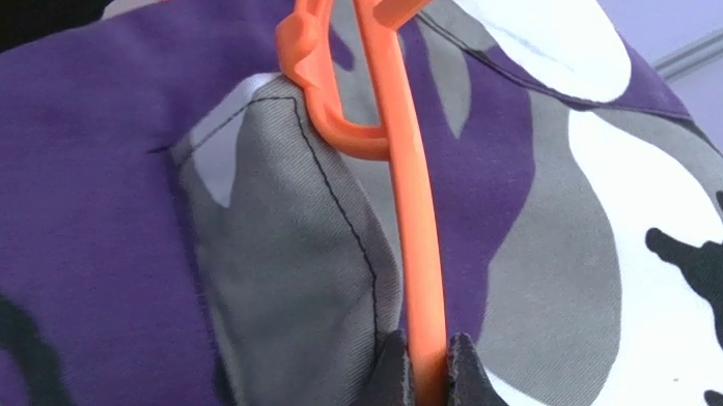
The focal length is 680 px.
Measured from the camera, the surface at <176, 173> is 17.4 centimetres away.
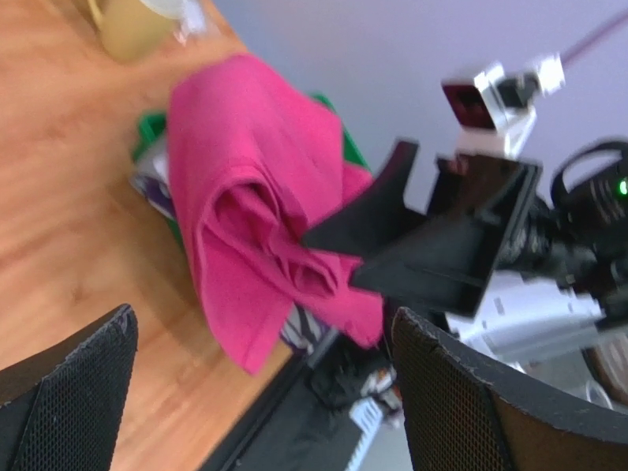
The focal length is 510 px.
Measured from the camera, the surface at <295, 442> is 56.9 centimetres away.
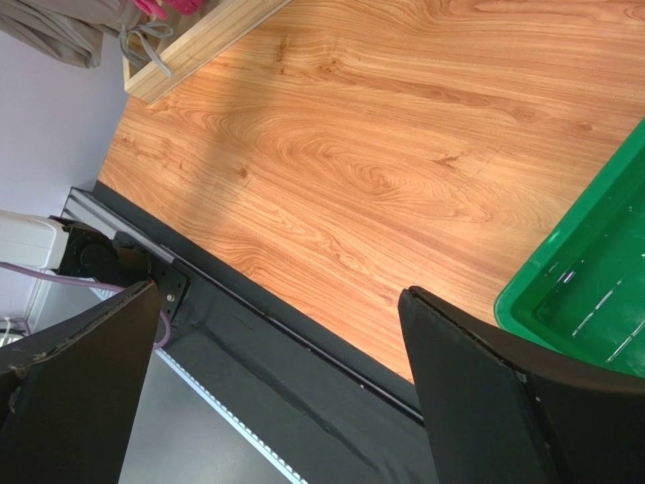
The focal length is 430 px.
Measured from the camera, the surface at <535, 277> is 31.7 centimetres away.
